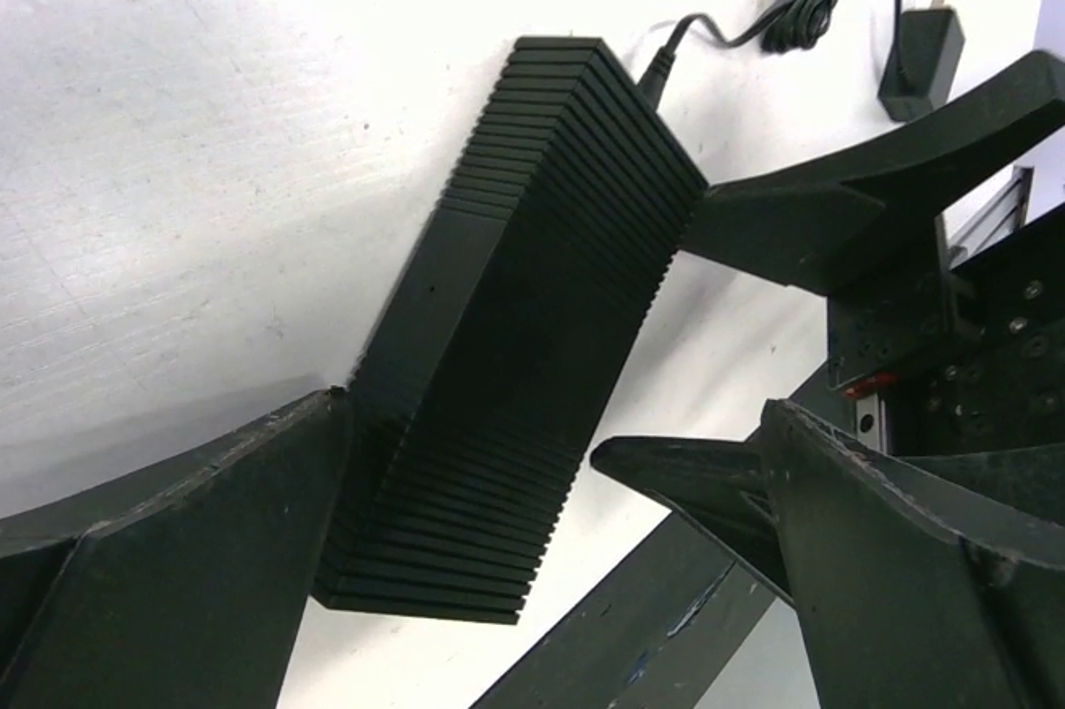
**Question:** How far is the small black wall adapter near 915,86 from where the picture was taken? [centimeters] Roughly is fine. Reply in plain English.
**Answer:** Somewhere near 35 cm.

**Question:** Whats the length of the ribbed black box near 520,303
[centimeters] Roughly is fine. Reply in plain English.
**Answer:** It's about 14 cm long.

